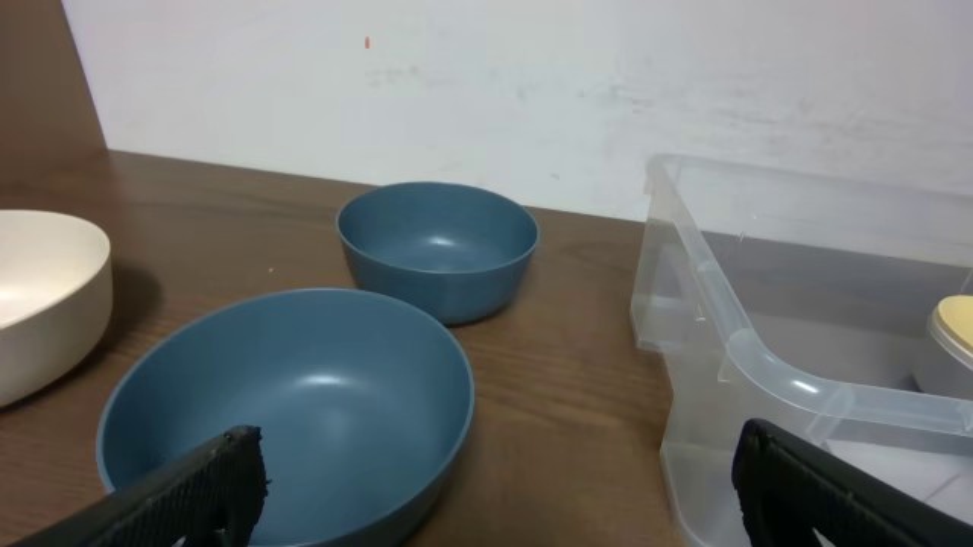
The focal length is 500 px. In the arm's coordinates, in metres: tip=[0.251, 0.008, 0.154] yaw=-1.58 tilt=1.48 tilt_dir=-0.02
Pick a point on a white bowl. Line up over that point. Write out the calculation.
White bowl: pixel (55, 248)
Where the gripper would land: below the picture
Offset right in the picture: about -0.294 m
Offset up in the picture: about 0.242 m
Picture right, in the arm's axes = (cos(yaw), sin(yaw)) = (cos(-1.58), sin(-1.58)) = (-0.009, -1.000)
Picture up, in the arm's axes = (-sin(yaw), cos(yaw)) = (1.000, -0.009)
Move = offset right * picture right + offset up * picture up = -0.294 * (-0.009, -1.000) + 0.242 * (1.000, -0.009) = (0.245, 0.292) m
New position = tip + move = (0.251, 0.008) + (0.245, 0.292) = (0.496, 0.300) m
Distance to move = sqrt(0.245^2 + 0.292^2) = 0.381 m
Lined up before moving (within 0.02 m)? 0.381 >= 0.02, so no
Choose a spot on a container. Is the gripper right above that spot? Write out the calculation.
Container: pixel (801, 266)
Where the gripper would land: below the picture
Offset right in the picture: about 0.282 m
Offset up in the picture: about 0.299 m
Picture right, in the arm's axes = (cos(yaw), sin(yaw)) = (cos(-1.58), sin(-1.58)) = (-0.009, -1.000)
Picture up, in the arm's axes = (-sin(yaw), cos(yaw)) = (1.000, -0.009)
Move = offset right * picture right + offset up * picture up = 0.282 * (-0.009, -1.000) + 0.299 * (1.000, -0.009) = (0.296, -0.285) m
New position = tip + move = (0.251, 0.008) + (0.296, -0.285) = (0.547, -0.277) m
Distance to move = sqrt(0.296^2 + (-0.285)^2) = 0.411 m
Lined up (within 0.02 m)? 0.411 >= 0.02, so no
